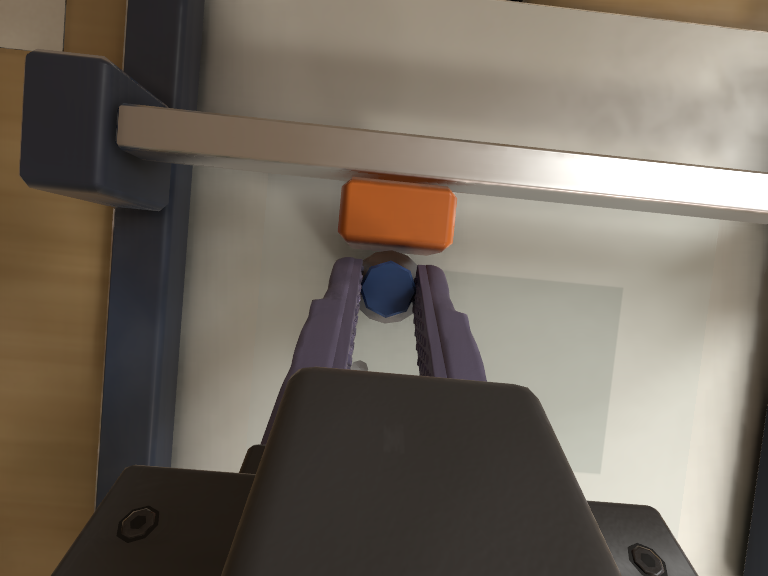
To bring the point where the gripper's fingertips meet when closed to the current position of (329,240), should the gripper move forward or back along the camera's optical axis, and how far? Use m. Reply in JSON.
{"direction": "forward", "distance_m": 0.060}

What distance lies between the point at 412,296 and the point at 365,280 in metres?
0.019

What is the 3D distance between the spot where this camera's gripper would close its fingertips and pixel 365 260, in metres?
0.014

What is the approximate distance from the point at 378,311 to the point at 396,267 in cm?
1.8

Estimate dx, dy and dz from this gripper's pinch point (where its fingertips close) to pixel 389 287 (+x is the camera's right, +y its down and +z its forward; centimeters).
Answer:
(0.0, 0.3, -1.5)

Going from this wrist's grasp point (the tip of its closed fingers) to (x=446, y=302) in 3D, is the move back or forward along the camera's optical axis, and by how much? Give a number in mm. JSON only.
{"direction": "back", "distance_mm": 32}

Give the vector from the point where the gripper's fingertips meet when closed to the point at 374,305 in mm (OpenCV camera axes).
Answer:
(-5, 10, -15)

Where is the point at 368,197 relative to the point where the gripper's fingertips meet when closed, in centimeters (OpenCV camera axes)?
(-0.7, -3.0, -1.9)

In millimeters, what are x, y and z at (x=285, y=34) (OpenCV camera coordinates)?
(-54, -139, 223)

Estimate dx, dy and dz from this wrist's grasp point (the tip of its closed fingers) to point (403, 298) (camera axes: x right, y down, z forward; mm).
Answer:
(6, 7, -15)

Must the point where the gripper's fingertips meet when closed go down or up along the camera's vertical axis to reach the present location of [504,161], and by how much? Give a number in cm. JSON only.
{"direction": "up", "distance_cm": 4.5}

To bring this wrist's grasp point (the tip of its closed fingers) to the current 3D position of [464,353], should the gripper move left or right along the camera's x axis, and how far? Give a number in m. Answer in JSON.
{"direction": "right", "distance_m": 0.020}

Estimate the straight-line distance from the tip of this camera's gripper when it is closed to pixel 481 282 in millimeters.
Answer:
84

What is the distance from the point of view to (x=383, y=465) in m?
0.038

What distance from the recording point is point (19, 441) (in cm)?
24.9

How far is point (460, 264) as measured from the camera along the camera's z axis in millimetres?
232

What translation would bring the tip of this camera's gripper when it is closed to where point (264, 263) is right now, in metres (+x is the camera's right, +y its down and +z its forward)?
(-0.069, -0.010, 0.060)

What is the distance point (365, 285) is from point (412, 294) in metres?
0.018

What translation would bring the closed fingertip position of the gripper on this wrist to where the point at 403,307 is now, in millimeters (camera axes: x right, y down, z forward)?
(6, 11, -14)

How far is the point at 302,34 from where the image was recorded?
22.3 cm
